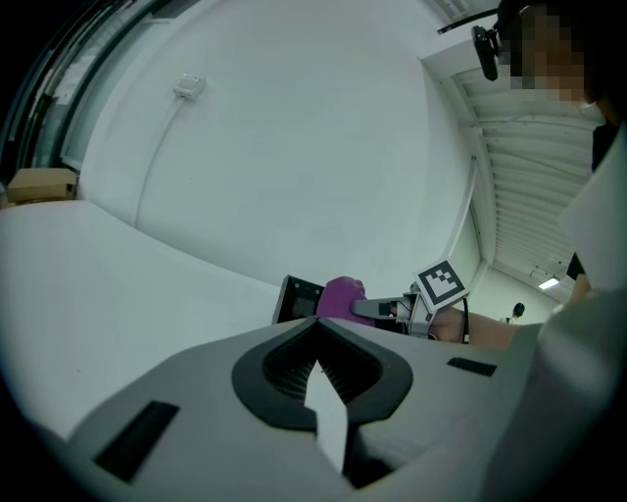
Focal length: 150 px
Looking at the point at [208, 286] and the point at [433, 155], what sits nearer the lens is the point at [208, 286].
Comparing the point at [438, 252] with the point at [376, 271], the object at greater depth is the point at [438, 252].
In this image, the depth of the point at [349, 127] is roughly 49 centimeters.
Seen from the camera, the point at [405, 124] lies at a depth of 58 centimeters.
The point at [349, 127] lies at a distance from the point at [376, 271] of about 72 centimeters.
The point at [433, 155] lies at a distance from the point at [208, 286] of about 133 centimeters.
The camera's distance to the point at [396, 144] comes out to 60 centimeters.
